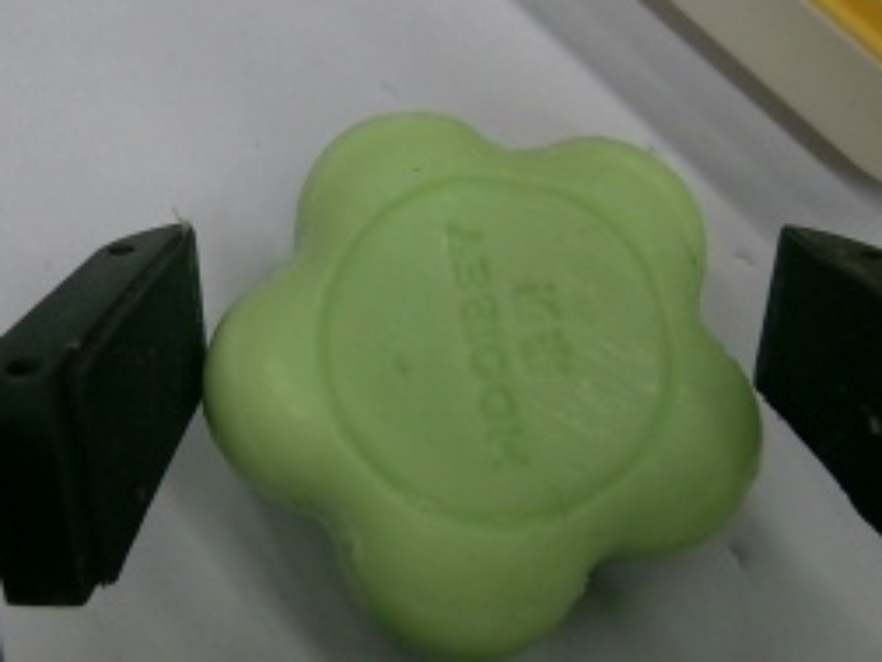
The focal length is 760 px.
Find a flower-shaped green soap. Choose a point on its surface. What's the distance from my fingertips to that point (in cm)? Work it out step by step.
Where the fingertips would meet: pixel (475, 285), depth ≈ 11.2 cm
Flower-shaped green soap: pixel (481, 394), depth ≈ 8.0 cm
Forward = object depth − fingertip depth = 8.0 − 11.2 = -3.2 cm
Right of the fingertips ≈ -0.2 cm
Down from the fingertips ≈ 1.0 cm
Total distance = √(forward² + right² + down²) = √((-3.2)² + (-0.2)² + 1.0²) = 3.4 cm
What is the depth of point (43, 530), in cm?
6.4
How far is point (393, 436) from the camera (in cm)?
7.9
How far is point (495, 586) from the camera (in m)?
0.077
